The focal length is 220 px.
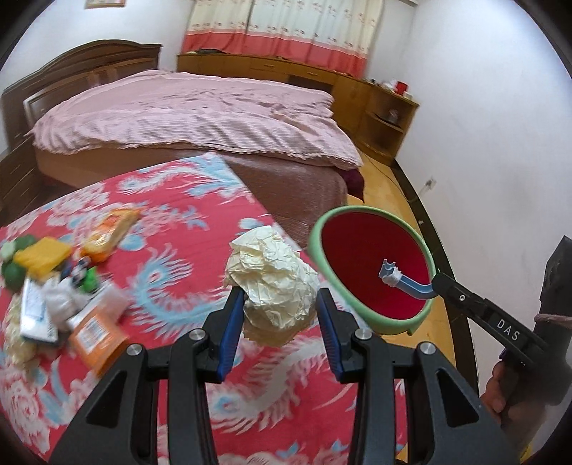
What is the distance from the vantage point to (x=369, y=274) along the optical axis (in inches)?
18.80

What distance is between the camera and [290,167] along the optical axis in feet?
2.151

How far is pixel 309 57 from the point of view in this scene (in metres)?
2.260

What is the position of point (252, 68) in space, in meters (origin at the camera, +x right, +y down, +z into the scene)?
(-0.399, -2.196, 2.229)

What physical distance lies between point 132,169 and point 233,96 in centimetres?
74.1

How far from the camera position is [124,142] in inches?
24.29

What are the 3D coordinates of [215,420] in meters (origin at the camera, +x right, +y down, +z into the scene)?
(-0.055, 0.150, 0.126)

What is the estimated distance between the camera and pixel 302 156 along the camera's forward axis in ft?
2.113

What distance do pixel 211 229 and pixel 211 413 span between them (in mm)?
213

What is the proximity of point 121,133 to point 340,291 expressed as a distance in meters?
0.940

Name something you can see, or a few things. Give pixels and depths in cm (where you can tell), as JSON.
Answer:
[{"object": "yellow packet", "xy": [41, 256]}, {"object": "orange box", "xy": [97, 336]}, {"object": "red flowered tablecloth", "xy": [172, 250], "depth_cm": 23.6}]

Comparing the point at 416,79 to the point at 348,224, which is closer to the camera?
the point at 348,224

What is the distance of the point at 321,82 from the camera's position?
228.3 cm

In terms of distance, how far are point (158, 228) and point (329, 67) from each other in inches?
126.74

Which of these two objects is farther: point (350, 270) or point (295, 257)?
point (350, 270)

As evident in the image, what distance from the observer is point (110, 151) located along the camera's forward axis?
0.624 metres

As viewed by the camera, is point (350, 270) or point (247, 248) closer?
point (247, 248)

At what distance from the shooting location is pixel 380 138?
7.169 ft
